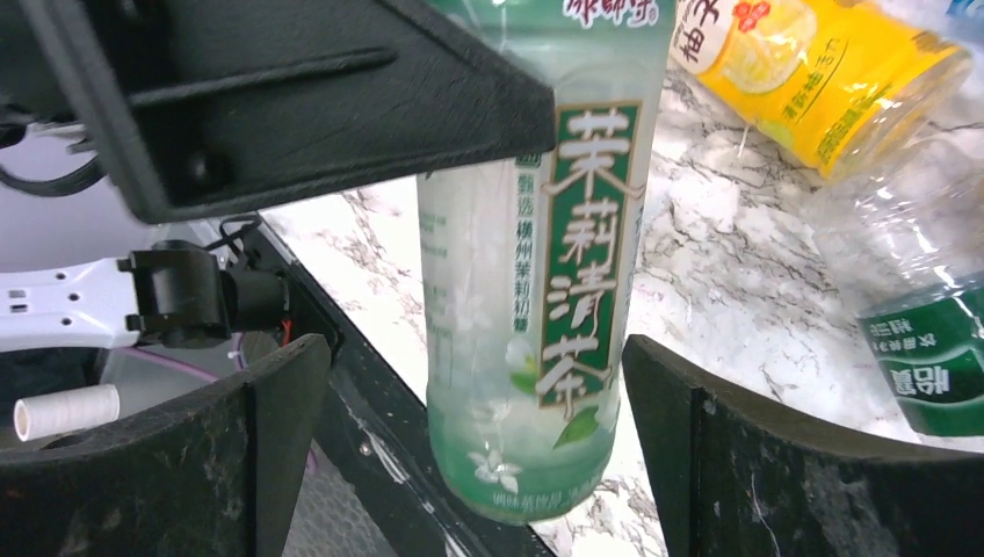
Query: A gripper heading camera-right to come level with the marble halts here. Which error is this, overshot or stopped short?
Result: stopped short
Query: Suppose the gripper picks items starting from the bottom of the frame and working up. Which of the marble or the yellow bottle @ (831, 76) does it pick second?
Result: the yellow bottle
